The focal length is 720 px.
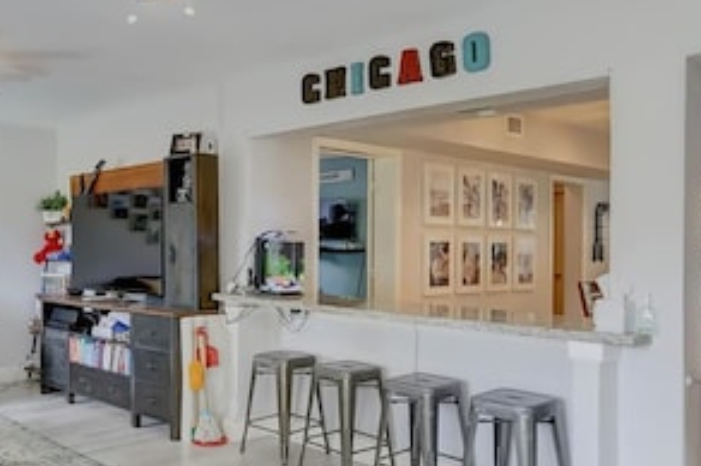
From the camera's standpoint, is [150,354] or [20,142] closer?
[150,354]

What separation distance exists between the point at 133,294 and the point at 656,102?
375cm

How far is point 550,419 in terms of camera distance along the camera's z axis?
338cm

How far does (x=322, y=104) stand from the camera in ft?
14.4

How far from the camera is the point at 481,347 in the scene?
151 inches

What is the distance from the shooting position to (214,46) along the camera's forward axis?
4.22 m

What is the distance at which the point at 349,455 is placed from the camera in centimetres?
380

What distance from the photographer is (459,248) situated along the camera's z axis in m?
6.83

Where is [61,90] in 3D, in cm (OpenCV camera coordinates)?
(-218, -107, 522)

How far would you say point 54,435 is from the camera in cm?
453

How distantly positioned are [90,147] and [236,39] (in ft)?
9.57

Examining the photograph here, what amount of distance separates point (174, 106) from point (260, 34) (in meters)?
1.66

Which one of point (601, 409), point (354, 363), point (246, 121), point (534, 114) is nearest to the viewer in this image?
point (601, 409)

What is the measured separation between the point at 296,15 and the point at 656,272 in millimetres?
2046

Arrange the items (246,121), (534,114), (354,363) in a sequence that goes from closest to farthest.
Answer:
(354,363)
(246,121)
(534,114)

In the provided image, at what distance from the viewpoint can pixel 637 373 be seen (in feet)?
10.4

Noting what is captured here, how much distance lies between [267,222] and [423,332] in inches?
56.9

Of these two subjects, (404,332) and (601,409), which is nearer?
(601,409)

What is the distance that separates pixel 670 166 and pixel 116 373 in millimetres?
3833

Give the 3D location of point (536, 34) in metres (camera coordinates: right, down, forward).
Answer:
(0.82, -0.90, 3.50)

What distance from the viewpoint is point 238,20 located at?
376 cm

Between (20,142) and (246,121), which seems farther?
(20,142)

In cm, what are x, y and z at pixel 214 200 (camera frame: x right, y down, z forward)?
(-97, -22, 502)
